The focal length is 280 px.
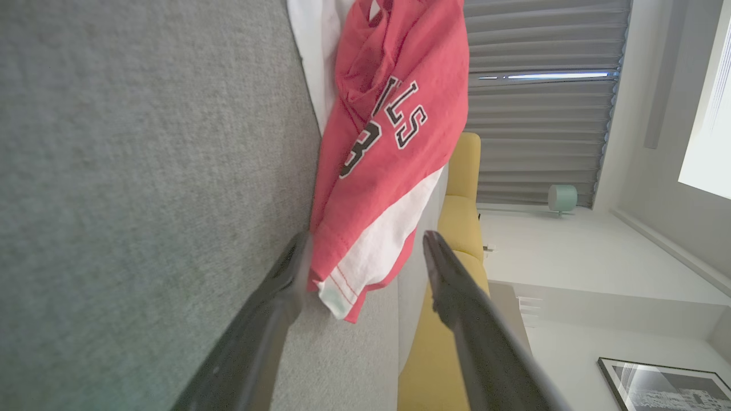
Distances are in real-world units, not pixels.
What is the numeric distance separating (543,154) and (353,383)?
3682mm

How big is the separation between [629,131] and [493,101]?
55.48 inches

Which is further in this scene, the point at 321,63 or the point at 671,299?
the point at 671,299

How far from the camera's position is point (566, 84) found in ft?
9.466

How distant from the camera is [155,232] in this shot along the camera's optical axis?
0.087 metres

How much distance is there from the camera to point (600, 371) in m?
1.497

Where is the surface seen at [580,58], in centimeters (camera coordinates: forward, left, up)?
(277.4, -221.6, 164.7)

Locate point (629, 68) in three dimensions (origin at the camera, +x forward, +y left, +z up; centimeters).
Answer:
(262.3, -261.8, 148.7)

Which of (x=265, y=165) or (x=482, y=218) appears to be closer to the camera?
(x=265, y=165)

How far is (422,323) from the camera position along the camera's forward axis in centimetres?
110.1

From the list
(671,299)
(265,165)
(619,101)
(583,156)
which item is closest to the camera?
(265,165)

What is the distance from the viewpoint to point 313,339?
7.05 inches

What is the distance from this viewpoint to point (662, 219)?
95.62 inches

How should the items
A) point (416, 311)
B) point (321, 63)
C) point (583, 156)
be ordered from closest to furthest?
1. point (321, 63)
2. point (416, 311)
3. point (583, 156)

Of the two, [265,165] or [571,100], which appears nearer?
[265,165]

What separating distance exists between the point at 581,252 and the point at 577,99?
1761mm

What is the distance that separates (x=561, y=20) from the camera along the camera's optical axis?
2709 millimetres

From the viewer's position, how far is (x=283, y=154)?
12.8 centimetres

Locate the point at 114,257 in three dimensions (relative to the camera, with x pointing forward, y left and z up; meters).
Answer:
(0.078, 0.072, -0.011)

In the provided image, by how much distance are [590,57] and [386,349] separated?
12.323ft

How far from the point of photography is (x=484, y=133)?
327.1 cm

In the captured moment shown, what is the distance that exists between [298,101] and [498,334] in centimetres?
12.6

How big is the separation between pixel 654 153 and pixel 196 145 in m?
3.830
